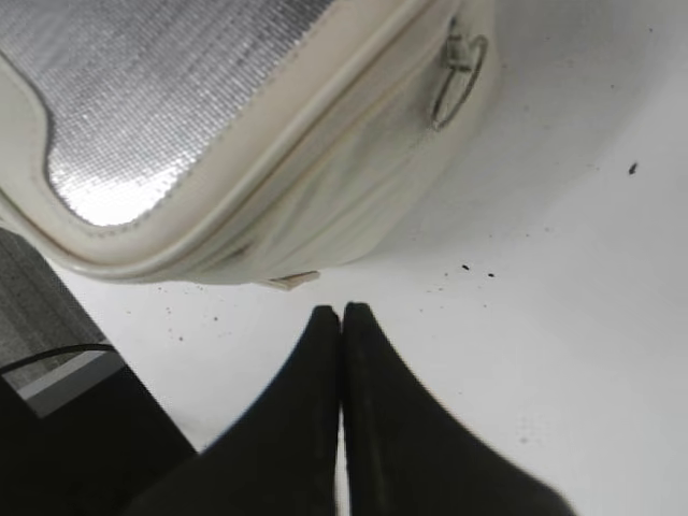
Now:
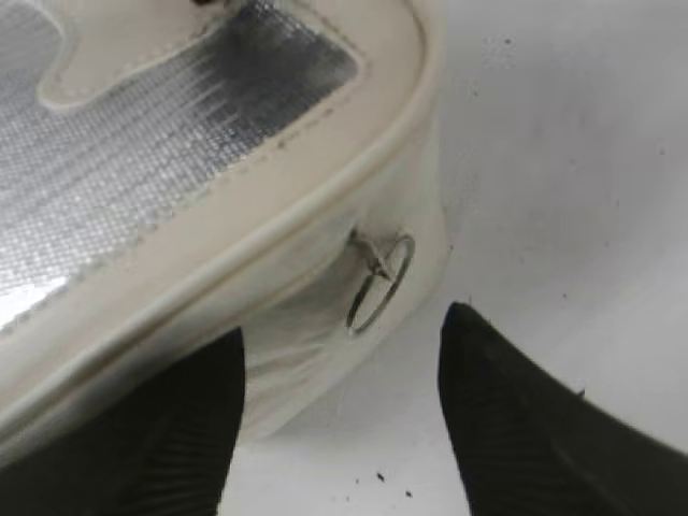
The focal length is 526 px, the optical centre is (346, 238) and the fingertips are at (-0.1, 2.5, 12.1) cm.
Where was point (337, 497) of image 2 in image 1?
[430, 290]
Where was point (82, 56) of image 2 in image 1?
out of view
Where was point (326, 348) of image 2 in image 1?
[415, 156]
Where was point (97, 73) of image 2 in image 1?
out of view
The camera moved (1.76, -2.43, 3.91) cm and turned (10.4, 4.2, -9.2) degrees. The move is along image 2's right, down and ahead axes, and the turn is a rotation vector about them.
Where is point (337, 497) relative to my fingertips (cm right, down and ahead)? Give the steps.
In image 1: (430, 290)
Lens distortion: small
With the camera's turn undone = (430, 290) rotated by (-10.4, -4.2, 9.2) degrees = (376, 398)
Parallax in y = 398 - 497 = -99 px
Pixels from centre = 398 - 238 = 160 px
Depth = (focal length * move down - pixels from centre * move ahead) / parallax = (526 * (-2.43) - 160 * 3.91) / (-99) = (-1278.18 - 625.6) / (-99) = -1903.78 / (-99) = 19.2 cm
Right of the camera = (x - centre x) * depth / focal length = (337 - 346) * 19.2 / 526 = -0.3 cm
Down from the camera = (y - centre y) * depth / focal length = (497 - 238) * 19.2 / 526 = 9.5 cm
From the fingertips = (right, down, depth) - fingertips = (-0.3, 9.5, 19.2) - (-0.1, 2.5, 12.1) = (-0.2, 7.0, 7.1) cm
Between the fingers? no
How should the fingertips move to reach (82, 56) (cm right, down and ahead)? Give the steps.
In image 1: out of view, so can't triangulate
Estimated depth: about 11.7 cm
Right of the camera = (x - centre x) * depth / focal length = (82 - 346) * 11.7 / 526 = -5.9 cm
Down from the camera = (y - centre y) * depth / focal length = (56 - 238) * 11.7 / 526 = -4.0 cm
From the fingertips = (right, down, depth) - fingertips = (-5.9, -4.0, 11.7) - (-0.1, 2.5, 12.1) = (-5.8, -6.5, -0.4) cm
Between the fingers? no
